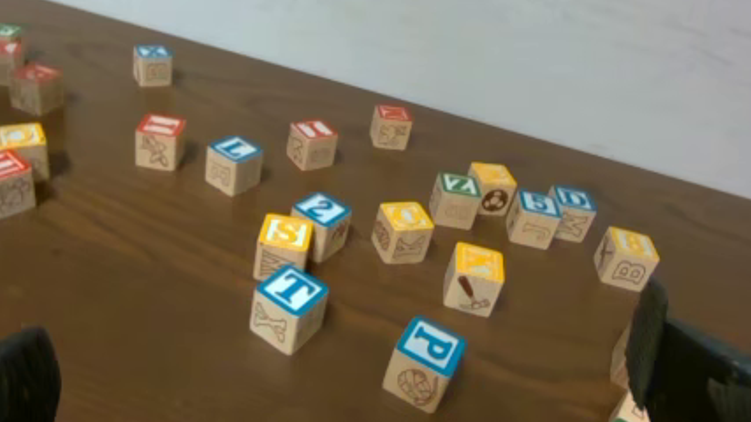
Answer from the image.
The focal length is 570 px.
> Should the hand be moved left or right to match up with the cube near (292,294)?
left
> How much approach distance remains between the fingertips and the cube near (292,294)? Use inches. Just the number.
6.9
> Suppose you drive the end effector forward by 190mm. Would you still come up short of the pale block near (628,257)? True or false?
true
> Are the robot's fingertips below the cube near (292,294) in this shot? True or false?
true
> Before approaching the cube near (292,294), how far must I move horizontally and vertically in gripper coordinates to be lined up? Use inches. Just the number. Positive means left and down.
[1.0, 4.5]
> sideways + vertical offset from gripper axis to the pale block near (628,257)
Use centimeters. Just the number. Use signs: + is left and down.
[-20.3, 15.4]
